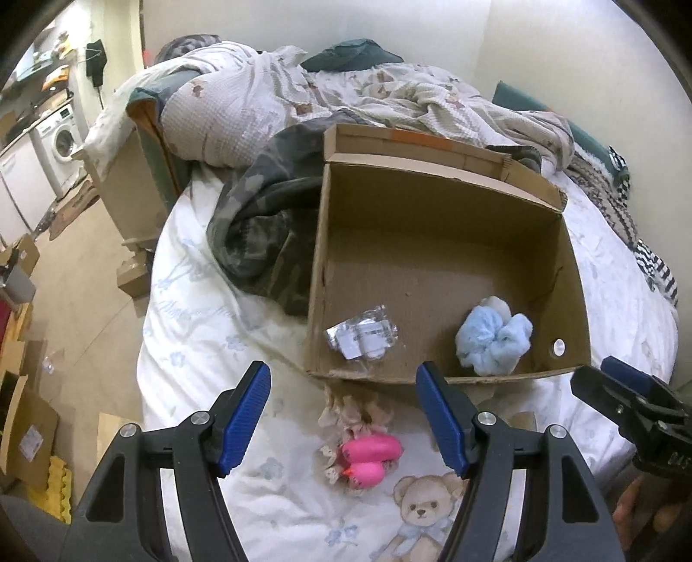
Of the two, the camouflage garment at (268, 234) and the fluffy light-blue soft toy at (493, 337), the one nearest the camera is the fluffy light-blue soft toy.
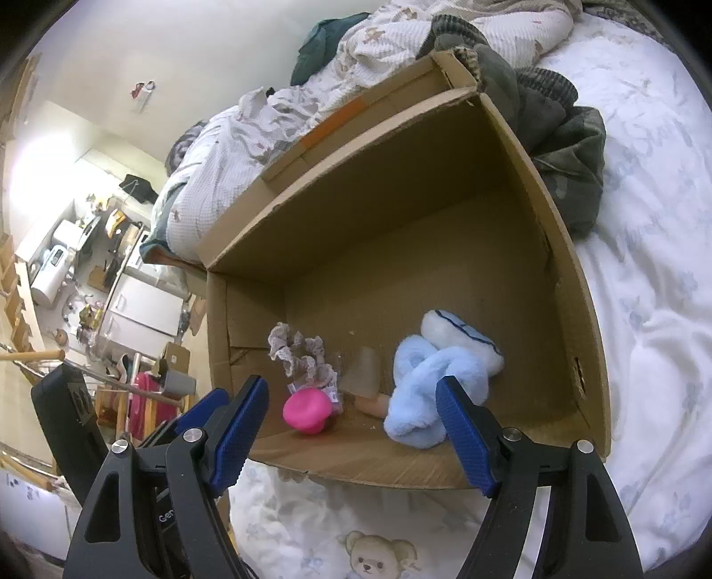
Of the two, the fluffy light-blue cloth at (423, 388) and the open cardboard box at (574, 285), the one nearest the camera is the open cardboard box.
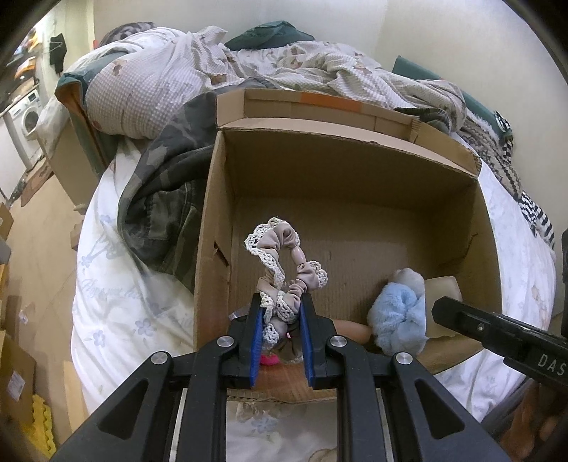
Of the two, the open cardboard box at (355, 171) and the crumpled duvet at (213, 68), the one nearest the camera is the open cardboard box.
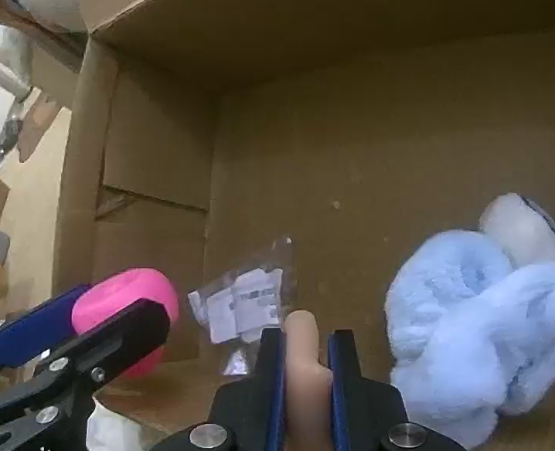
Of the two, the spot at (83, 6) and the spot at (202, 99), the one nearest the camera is the spot at (83, 6).
